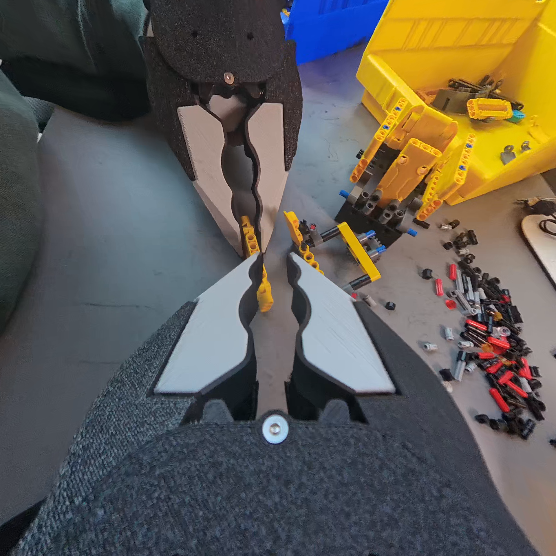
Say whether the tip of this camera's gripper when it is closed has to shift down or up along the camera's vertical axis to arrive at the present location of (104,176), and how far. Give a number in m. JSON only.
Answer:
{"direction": "up", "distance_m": 0.075}

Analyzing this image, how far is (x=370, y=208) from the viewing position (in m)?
0.20

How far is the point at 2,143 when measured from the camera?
160mm

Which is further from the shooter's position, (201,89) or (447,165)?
(447,165)

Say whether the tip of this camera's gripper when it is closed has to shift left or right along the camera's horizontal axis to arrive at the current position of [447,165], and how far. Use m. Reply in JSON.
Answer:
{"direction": "right", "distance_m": 0.145}

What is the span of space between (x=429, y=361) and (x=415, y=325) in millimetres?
29

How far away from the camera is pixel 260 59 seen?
13.8 centimetres

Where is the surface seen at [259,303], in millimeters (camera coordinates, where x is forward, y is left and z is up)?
(168, 13, -18)

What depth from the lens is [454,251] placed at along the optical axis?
23.7 centimetres

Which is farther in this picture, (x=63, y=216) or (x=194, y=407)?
(x=63, y=216)

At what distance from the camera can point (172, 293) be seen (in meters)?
0.17

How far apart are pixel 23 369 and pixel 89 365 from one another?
0.114ft

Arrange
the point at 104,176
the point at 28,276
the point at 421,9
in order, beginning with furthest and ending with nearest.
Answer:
the point at 421,9
the point at 104,176
the point at 28,276

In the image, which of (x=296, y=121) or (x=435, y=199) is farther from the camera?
(x=435, y=199)

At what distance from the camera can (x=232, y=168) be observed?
23.3 centimetres

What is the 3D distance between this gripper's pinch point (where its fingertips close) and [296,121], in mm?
93

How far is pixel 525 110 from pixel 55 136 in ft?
2.03

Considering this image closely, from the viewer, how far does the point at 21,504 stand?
4.62 inches

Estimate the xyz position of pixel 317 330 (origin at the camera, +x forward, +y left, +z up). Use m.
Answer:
(0.082, -0.014, -0.018)

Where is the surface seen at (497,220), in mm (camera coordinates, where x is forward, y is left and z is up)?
(267, -251, 66)

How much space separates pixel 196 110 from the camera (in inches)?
5.61

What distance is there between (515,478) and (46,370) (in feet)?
1.03

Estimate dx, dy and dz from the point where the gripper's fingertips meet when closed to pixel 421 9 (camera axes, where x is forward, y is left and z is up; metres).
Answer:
(0.099, -0.154, 0.274)

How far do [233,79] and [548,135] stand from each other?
488 millimetres

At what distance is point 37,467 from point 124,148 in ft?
0.80

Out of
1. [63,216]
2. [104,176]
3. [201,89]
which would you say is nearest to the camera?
[201,89]

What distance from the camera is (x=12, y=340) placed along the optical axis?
145 mm
